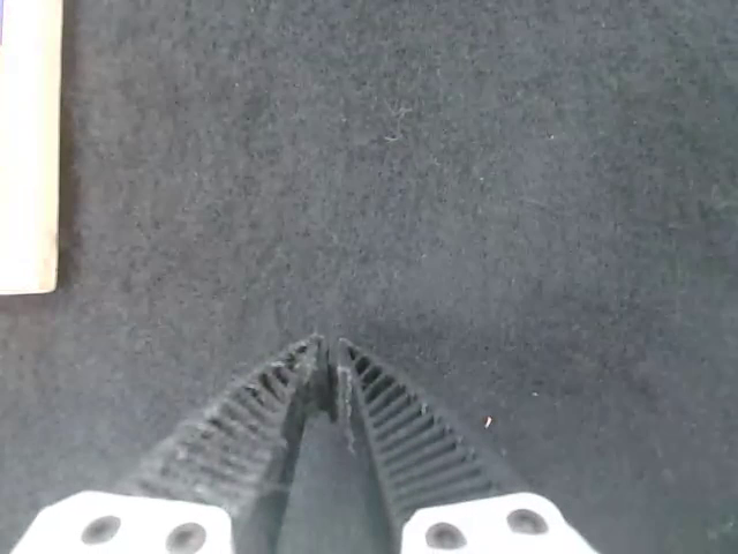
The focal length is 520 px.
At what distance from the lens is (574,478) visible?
0.493ft

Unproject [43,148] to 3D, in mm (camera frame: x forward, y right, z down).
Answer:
(149, -90, -34)

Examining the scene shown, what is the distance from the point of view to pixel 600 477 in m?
0.150

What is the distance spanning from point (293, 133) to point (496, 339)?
0.084 metres

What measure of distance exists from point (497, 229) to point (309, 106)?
0.065 m

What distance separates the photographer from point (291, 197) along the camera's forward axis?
144mm

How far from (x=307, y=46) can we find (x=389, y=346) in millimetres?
89

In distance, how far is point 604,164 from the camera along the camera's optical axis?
0.153 meters

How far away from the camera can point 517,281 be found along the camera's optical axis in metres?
0.152

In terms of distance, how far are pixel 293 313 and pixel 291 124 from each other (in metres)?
0.055

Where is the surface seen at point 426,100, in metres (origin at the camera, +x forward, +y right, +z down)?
(0.151, 0.018, -0.048)

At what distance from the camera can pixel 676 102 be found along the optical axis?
0.502ft

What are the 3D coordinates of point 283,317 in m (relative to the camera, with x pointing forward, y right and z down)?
(0.141, -0.021, 0.013)

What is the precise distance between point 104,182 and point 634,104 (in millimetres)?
153

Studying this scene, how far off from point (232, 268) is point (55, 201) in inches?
2.19

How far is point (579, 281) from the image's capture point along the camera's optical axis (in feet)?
0.499

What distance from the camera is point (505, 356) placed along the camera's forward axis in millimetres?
148

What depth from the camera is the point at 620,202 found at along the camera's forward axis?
0.153 metres
